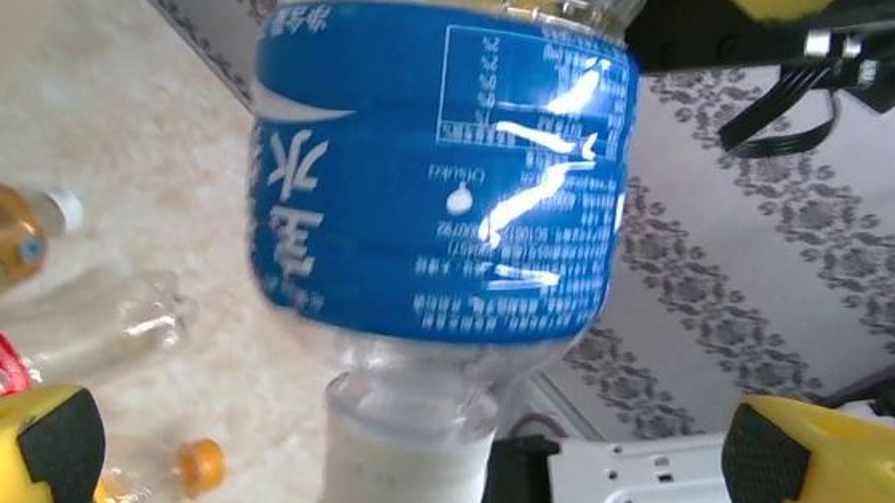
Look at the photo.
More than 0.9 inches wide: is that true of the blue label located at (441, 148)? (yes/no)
yes
